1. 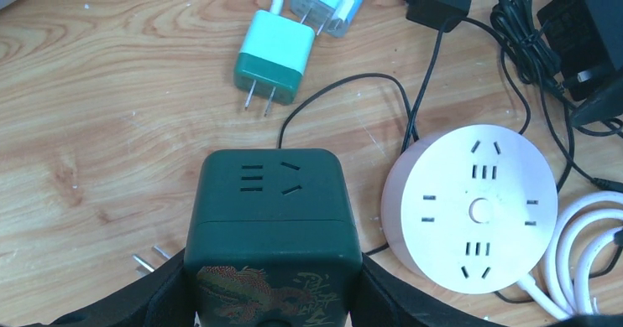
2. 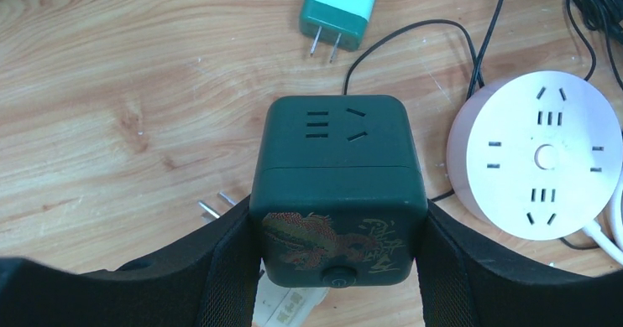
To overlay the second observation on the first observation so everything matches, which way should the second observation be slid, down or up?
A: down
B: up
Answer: A: down
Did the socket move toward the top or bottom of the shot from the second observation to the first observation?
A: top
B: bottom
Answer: B: bottom
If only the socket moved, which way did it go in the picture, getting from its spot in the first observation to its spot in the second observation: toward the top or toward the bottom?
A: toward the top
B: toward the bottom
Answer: A: toward the top
